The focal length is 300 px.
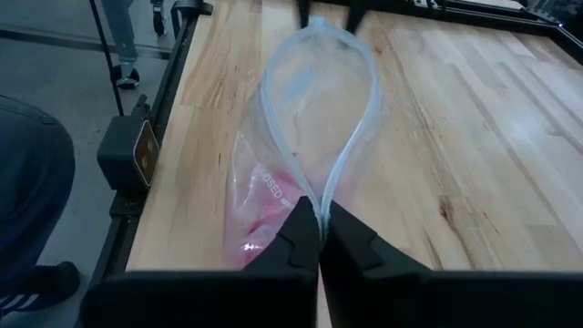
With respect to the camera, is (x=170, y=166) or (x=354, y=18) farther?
(x=170, y=166)

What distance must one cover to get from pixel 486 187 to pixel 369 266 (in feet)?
1.096

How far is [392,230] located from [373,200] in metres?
0.033

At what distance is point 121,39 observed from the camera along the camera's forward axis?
129.4 cm

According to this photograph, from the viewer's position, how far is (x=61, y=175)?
0.476 m

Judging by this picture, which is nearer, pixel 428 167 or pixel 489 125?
pixel 428 167

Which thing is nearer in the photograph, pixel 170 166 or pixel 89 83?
pixel 170 166

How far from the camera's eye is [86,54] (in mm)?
1495

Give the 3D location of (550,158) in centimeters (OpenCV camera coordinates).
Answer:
(33.2, -0.7, 37.6)

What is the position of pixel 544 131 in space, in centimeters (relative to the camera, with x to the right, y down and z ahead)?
(35.5, -4.5, 41.2)

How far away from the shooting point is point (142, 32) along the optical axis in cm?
168.4

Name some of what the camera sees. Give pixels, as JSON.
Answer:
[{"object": "clear plastic bag", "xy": [310, 137]}]

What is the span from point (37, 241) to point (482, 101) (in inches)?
30.62

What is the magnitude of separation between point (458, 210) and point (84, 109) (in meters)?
1.458

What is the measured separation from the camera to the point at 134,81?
1.362 metres

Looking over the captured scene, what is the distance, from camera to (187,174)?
0.894 feet

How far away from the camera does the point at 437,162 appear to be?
33.9 centimetres

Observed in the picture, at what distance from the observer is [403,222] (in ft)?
0.915
